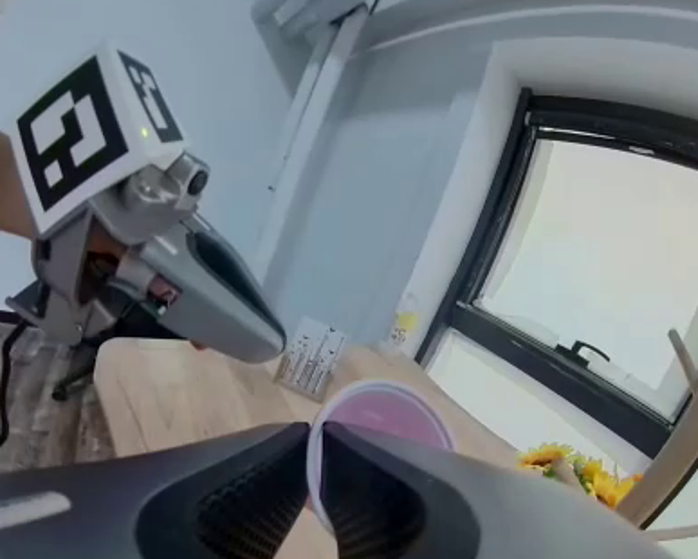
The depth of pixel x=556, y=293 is 79.9cm.
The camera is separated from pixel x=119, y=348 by 36.1cm.
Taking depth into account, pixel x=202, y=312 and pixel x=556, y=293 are 101.5cm apart.
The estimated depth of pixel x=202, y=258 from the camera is 16.7cm.
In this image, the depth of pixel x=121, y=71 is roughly 7.8cm.
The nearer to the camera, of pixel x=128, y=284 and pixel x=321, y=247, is pixel x=128, y=284.
